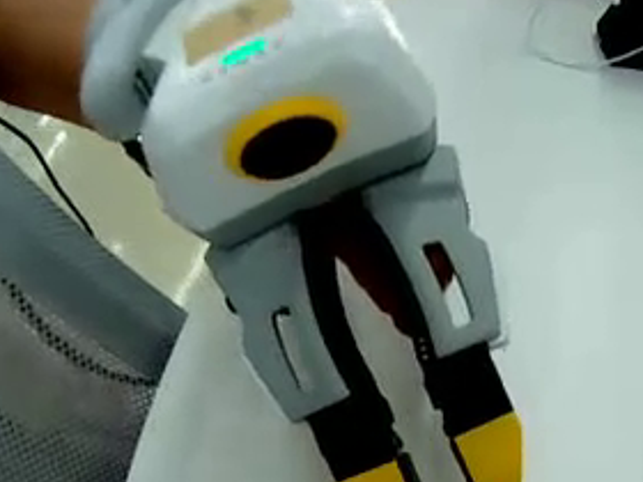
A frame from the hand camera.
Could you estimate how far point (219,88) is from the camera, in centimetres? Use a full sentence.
In camera coordinates, point (219,88) has a depth of 9.6 centimetres.
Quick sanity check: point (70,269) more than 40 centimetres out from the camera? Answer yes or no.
No.
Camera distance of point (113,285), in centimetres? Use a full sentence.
The range from the camera to point (113,285) is 24.2 centimetres.
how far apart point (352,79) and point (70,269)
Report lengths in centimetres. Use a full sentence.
A straight line from point (352,79) to point (70,269) would be 18.8 centimetres long.
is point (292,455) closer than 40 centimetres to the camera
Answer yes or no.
Yes.
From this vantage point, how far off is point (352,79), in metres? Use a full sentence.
The range from the camera to point (352,79) is 0.100 metres.
